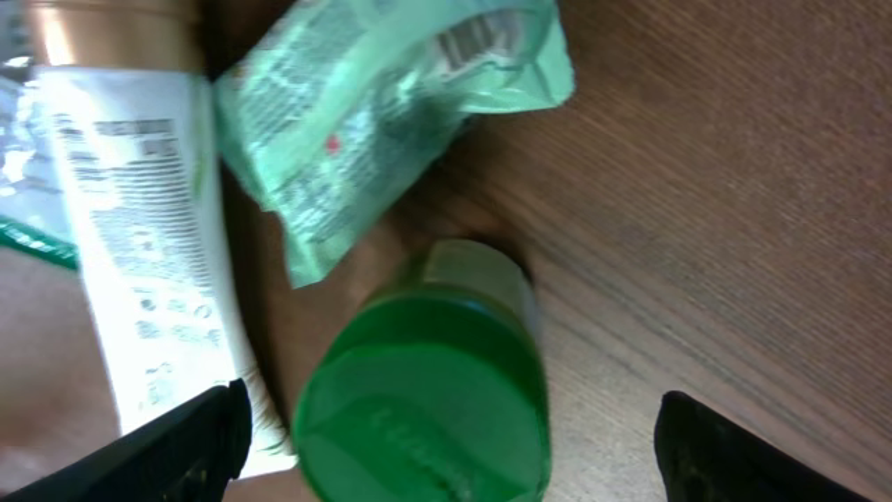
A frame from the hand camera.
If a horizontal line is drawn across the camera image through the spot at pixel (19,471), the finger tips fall above it.
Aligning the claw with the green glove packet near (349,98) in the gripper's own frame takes 1 inch left and 2 inches up.
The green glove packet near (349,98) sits 4 inches from the gripper's fingertips.
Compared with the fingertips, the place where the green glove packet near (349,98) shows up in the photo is higher.
